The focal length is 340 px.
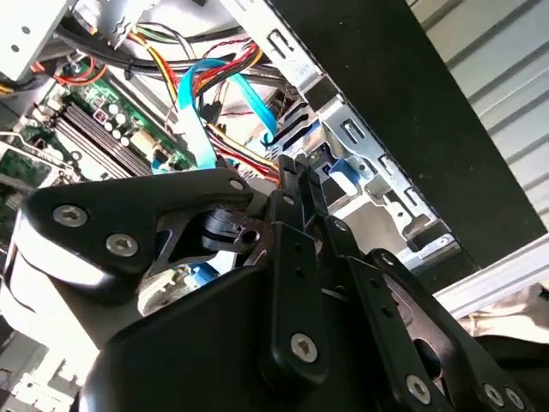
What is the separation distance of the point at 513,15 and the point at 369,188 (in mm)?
215

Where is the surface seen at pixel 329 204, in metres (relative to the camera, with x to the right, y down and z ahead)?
(0.030, 0.000, 0.183)

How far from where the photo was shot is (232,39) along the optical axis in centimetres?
27.4

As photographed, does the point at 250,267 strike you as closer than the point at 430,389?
No

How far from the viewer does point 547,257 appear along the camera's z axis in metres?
0.387

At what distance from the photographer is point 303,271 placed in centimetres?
8.5

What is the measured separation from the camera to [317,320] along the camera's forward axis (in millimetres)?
72

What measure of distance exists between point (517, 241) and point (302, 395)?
158 mm

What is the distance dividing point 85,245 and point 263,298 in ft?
0.130

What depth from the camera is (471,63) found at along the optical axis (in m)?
0.285

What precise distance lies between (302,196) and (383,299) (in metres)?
0.064

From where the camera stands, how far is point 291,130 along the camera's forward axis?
218mm

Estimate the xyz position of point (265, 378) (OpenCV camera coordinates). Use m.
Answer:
(-0.001, 0.032, 0.062)

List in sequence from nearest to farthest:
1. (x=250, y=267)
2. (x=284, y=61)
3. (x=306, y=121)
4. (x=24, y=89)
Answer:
(x=250, y=267) < (x=284, y=61) < (x=306, y=121) < (x=24, y=89)

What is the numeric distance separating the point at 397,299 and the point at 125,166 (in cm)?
28.6

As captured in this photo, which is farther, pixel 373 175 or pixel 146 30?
pixel 146 30

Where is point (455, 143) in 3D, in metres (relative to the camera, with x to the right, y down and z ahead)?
(0.077, -0.025, 0.141)

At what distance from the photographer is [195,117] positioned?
152mm

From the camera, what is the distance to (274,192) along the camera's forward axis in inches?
4.87

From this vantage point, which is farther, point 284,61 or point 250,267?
point 284,61

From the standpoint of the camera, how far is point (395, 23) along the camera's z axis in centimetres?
11.9

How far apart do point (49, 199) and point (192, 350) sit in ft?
0.145

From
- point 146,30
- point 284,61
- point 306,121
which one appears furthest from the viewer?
point 146,30
